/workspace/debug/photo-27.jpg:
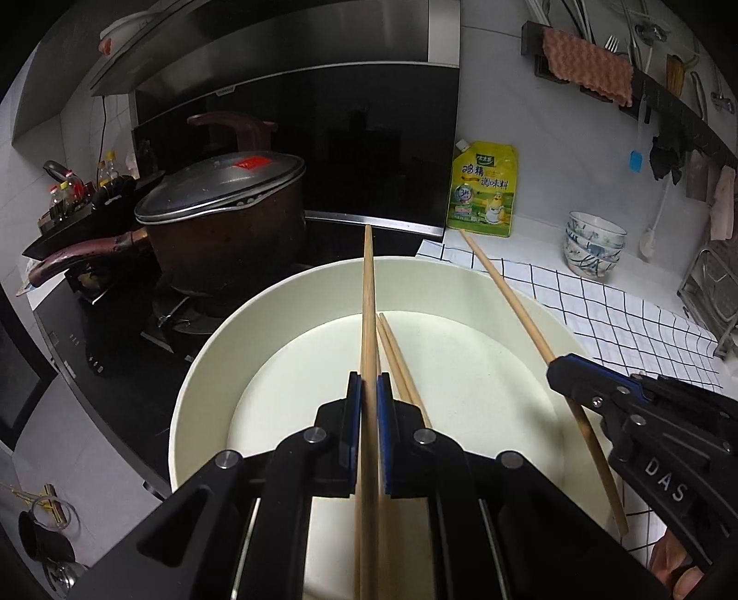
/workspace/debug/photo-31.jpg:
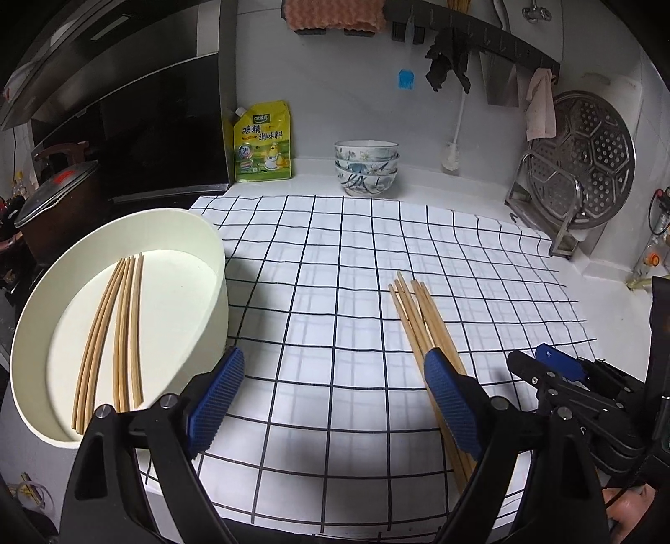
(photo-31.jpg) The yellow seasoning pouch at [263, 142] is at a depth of 47.2 centimeters.
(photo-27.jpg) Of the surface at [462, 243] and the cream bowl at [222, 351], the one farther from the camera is the surface at [462, 243].
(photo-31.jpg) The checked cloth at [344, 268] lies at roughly 31.4 centimeters from the camera.
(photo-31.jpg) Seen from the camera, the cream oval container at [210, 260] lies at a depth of 25.7 centimeters.
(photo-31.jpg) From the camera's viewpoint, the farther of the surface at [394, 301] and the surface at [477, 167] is the surface at [477, 167].
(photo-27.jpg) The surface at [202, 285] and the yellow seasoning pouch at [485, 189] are 47.2 centimeters apart.
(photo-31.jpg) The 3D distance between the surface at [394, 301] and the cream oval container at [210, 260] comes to 20.8 centimeters.
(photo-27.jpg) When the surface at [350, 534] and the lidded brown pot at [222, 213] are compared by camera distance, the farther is the lidded brown pot at [222, 213].
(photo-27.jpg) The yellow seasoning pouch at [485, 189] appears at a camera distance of 45.3 centimeters.
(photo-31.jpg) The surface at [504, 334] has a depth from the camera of 24.9 centimeters.
